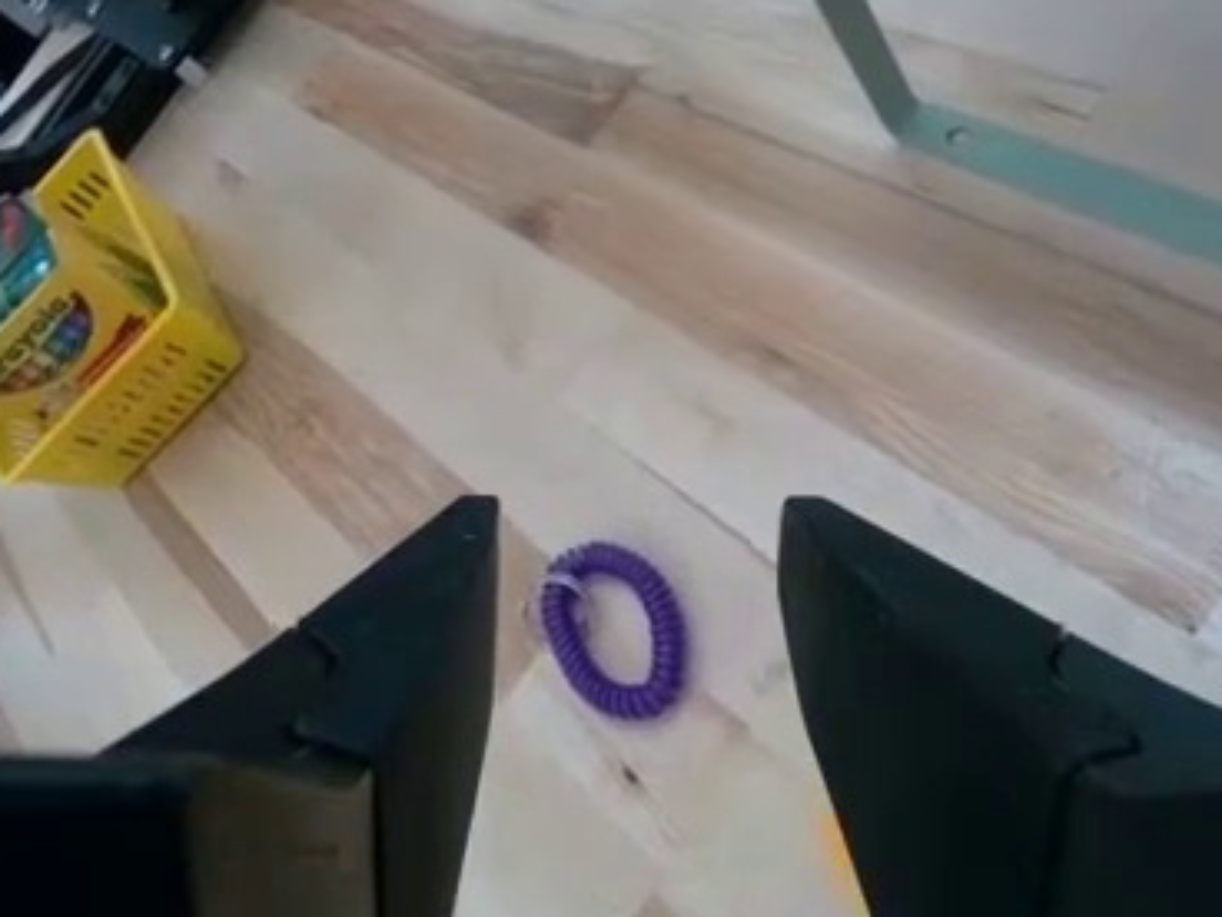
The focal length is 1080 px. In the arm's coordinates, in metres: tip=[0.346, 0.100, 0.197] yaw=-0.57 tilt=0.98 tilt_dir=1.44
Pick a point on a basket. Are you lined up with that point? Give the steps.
Basket: pixel (157, 363)
Going straight down, the gripper lands at: (1029, 769)
Offset right in the picture ≈ -0.301 m
Offset up in the picture ≈ 0.173 m
Picture right, in the arm's axes = (cos(yaw), sin(yaw)) = (cos(-0.57), sin(-0.57)) = (0.842, -0.540)
Picture up, in the arm's axes = (-sin(yaw), cos(yaw)) = (0.540, 0.842)
Move = offset right * picture right + offset up * picture up = -0.301 * (0.842, -0.540) + 0.173 * (0.540, 0.842) = (-0.160, 0.308) m
Goal = tip + move = (0.346, 0.100) + (-0.160, 0.308) = (0.186, 0.408) m
Distance to move = sqrt((-0.160)^2 + 0.308^2) = 0.347 m
Lined up (within 0.02 m)? 0.347 >= 0.02, so no
